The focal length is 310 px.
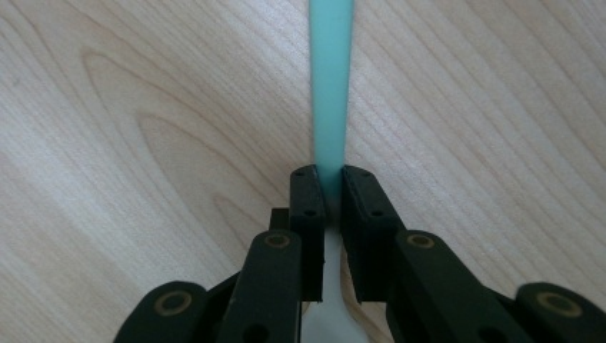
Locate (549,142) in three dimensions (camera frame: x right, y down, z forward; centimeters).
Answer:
(8.8, -1.0, 11.0)

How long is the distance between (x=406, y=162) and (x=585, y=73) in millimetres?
68

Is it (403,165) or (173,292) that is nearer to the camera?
(173,292)

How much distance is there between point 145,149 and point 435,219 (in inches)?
4.29

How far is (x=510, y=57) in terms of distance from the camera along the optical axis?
106 mm

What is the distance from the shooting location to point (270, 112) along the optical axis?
0.361 ft

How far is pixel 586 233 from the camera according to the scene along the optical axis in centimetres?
11.3

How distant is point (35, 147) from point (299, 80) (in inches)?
3.91

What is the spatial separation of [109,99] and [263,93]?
55 millimetres

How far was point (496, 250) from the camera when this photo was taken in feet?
0.377

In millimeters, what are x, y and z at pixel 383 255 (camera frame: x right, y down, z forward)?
(20, 20, 75)

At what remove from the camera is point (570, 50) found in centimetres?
10.6

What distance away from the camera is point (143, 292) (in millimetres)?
120

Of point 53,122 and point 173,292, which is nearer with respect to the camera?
point 173,292

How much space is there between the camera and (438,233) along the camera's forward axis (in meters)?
0.115

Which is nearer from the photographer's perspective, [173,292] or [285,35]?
[173,292]

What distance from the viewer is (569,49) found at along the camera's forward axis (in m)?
0.106
